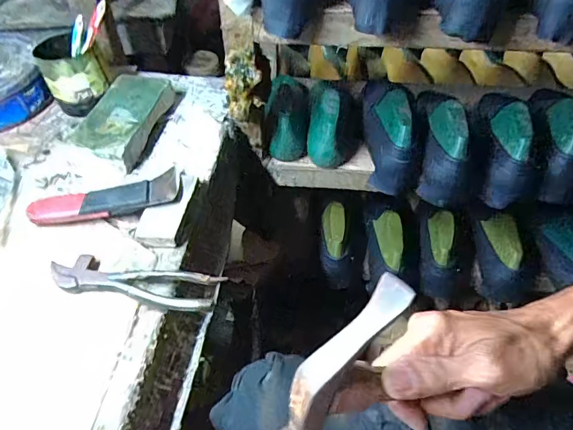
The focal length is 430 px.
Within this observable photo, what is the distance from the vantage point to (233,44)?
58.8cm

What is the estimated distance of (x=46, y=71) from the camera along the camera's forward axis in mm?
619

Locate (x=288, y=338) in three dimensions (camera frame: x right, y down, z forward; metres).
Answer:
(0.004, 0.292, 1.033)

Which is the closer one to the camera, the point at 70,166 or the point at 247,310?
the point at 70,166

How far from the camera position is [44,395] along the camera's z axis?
15.19 inches

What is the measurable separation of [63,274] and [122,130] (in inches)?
8.66

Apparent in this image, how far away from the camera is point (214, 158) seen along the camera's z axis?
0.60 meters

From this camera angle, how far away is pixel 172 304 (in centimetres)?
42.8

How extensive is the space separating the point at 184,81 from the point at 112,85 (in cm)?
11.8

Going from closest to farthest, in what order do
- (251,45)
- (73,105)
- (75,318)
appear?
(75,318) < (251,45) < (73,105)

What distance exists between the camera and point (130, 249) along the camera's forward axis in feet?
1.62

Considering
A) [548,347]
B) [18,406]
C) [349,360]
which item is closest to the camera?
[349,360]

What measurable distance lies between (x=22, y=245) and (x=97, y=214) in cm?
9.3

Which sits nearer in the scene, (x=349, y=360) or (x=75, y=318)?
(x=349, y=360)

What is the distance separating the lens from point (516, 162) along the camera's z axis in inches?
24.33

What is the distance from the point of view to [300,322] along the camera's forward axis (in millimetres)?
1015

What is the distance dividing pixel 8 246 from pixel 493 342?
20.31 inches

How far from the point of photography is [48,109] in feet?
2.28

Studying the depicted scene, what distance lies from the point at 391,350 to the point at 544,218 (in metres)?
0.70

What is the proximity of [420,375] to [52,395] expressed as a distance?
0.32 m

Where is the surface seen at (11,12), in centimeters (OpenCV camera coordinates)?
(-57.7, -42.4, 91.3)

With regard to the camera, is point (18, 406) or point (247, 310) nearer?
point (18, 406)

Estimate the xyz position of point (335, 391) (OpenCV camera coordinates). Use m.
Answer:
(0.029, 0.106, 0.260)
